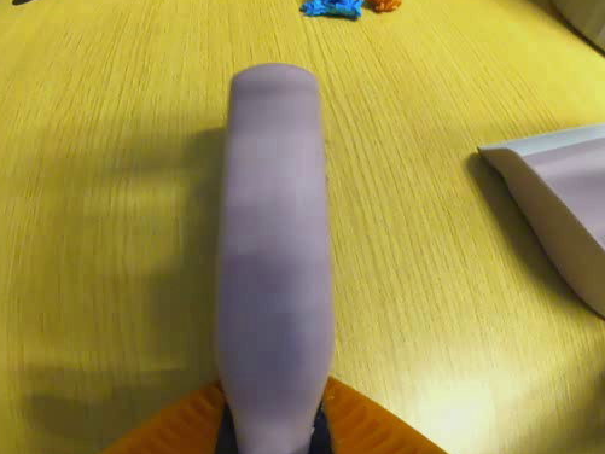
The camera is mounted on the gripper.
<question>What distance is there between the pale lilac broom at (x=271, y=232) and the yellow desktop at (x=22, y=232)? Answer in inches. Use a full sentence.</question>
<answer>The distance from the pale lilac broom at (x=271, y=232) to the yellow desktop at (x=22, y=232) is 5.6 inches.</answer>
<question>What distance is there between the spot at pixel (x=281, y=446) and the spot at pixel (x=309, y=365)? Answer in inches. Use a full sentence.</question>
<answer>The distance from the spot at pixel (x=281, y=446) to the spot at pixel (x=309, y=365) is 1.2 inches.</answer>
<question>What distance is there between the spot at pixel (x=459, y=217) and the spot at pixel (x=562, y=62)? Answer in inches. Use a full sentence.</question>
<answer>The distance from the spot at pixel (x=459, y=217) to the spot at pixel (x=562, y=62) is 8.9 inches.</answer>
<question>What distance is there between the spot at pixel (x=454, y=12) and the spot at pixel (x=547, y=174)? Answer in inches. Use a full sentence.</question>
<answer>The distance from the spot at pixel (x=454, y=12) to the spot at pixel (x=547, y=174) is 7.4 inches.</answer>
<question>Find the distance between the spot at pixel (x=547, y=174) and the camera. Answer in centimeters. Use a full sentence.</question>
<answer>From where the picture was taken, the spot at pixel (x=547, y=174) is about 19.1 centimeters away.</answer>
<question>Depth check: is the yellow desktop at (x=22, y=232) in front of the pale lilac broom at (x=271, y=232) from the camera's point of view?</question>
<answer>no</answer>
